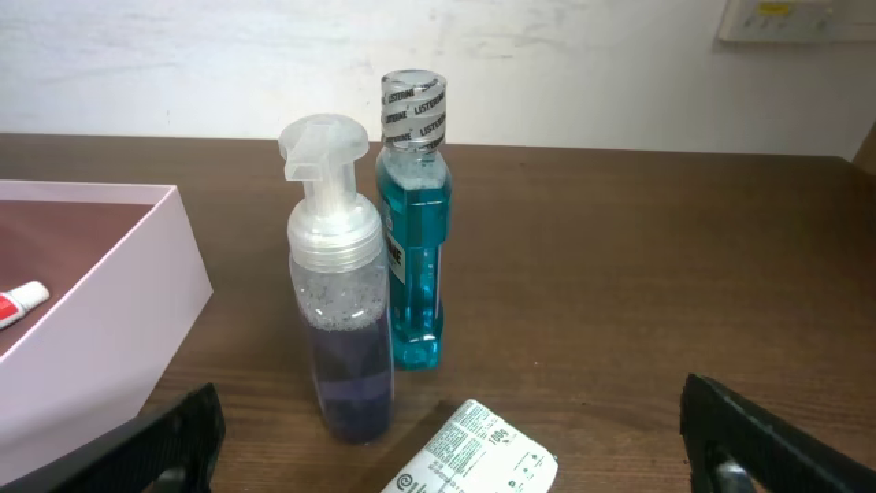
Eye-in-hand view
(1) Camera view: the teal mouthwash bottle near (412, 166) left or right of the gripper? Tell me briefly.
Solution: Pretty sure it's left.
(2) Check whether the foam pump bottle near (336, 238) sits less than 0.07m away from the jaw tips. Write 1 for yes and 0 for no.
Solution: 0
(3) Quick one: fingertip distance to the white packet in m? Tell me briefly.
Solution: Around 0.131m, I'd say.
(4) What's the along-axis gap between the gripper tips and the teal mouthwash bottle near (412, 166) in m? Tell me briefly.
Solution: 0.139m along the approach axis.
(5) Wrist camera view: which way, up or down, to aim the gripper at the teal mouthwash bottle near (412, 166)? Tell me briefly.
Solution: Camera frame says up.
